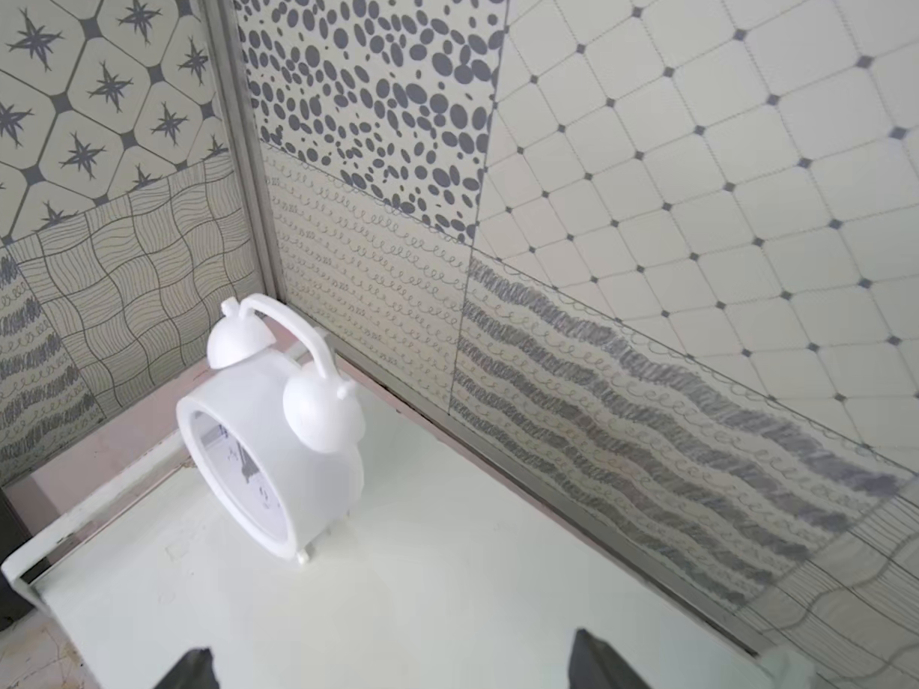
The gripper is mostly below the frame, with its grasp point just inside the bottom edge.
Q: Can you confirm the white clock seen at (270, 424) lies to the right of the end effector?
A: No
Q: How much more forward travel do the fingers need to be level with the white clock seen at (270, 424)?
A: Around 111 mm
